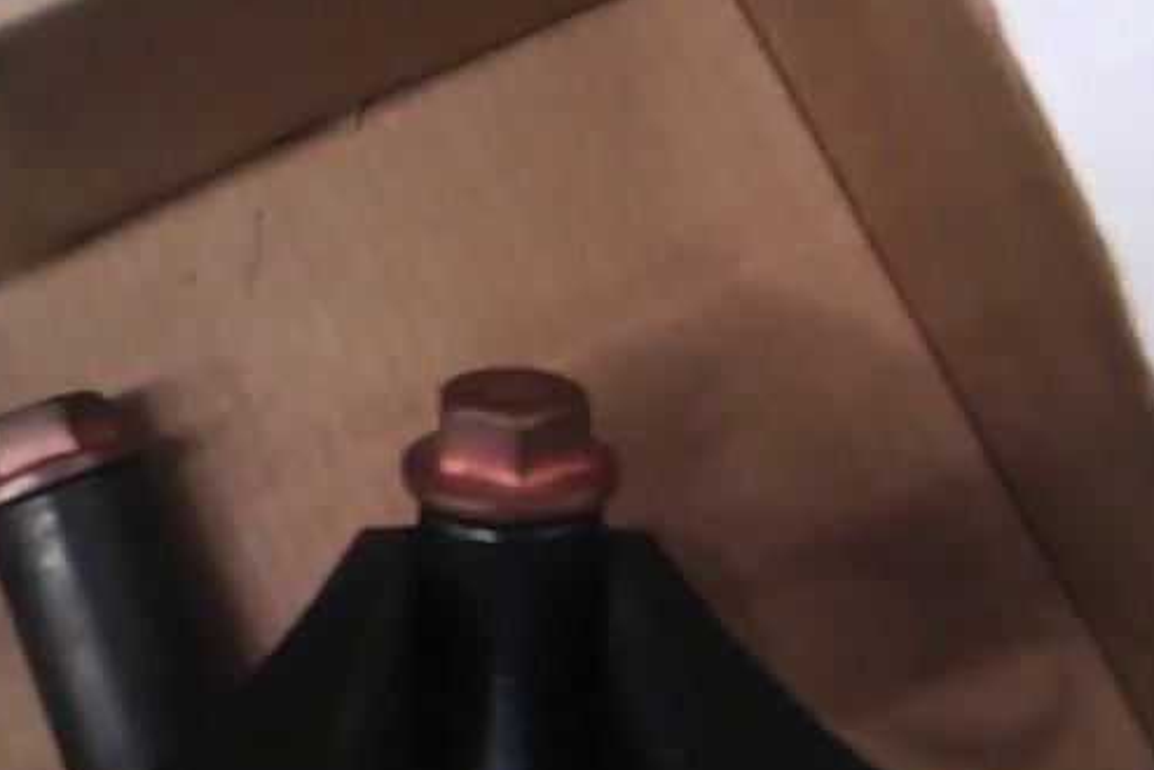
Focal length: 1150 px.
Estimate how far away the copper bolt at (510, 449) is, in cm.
10.6
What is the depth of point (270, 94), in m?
0.136
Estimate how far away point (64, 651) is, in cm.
12.4
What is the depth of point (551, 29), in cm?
15.4
